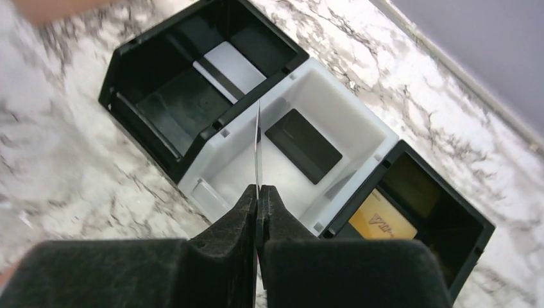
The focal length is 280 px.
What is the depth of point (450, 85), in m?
0.41
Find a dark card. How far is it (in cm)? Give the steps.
Position in the image: (303, 145)
Edge pixels: (289, 159), (318, 131)
Size in pixels = sqrt((318 - 289)^2 + (159 - 131)^2) = 40 px
True size: about 5.0 cm
Depth = focal length * true size / size in pixels = 280 * 5.0 / 40 = 35.0 cm
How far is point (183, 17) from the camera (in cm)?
27.0
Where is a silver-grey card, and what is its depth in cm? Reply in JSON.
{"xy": [234, 64], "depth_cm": 34.6}
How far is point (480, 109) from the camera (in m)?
0.41
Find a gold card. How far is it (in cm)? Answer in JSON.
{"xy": [382, 221], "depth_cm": 31.7}
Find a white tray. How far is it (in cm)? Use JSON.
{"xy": [359, 115], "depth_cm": 27.7}
